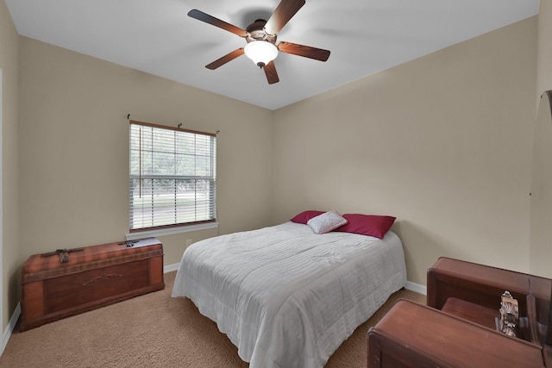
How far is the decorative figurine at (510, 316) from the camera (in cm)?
103.8
